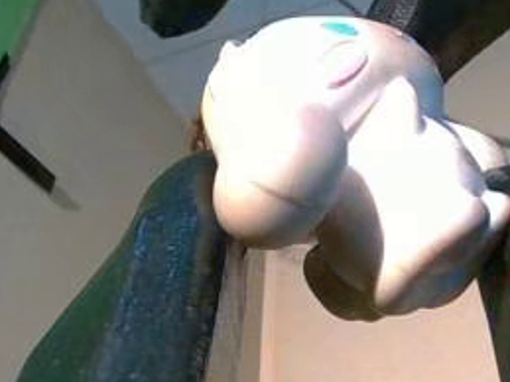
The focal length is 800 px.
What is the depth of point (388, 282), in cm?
8.4
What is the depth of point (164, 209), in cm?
8.1
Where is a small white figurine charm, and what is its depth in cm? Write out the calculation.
Position in the image: (343, 164)
Opposite edges: (214, 67), (491, 247)
Size in pixels = √((491 - 214)² + (247 - 67)²) = 330 px
Physical size ≈ 3.7 cm
Distance from the camera = focal length × physical size / size in pixels = 800 × 3.7 / 330 = 9.0 cm
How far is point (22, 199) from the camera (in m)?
0.700
